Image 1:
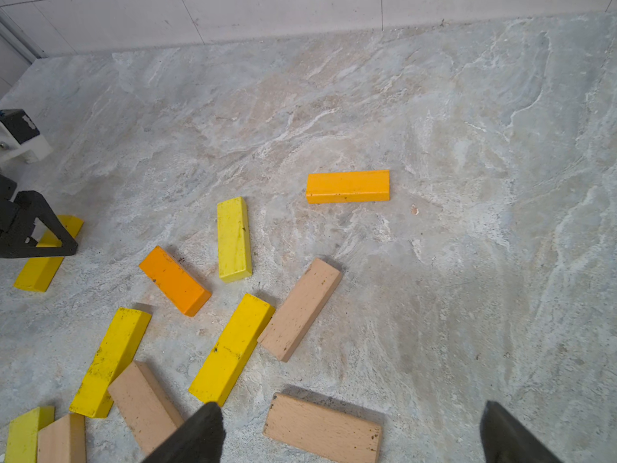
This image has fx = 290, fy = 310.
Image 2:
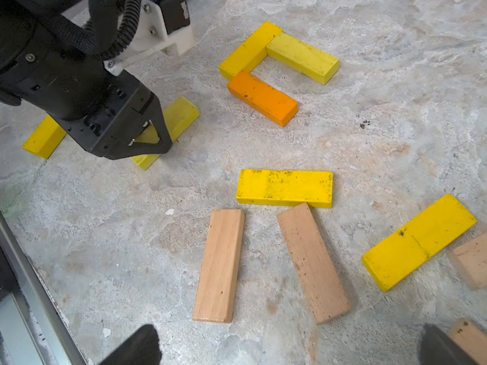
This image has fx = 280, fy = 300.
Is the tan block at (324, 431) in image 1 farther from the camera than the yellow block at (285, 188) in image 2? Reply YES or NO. NO.
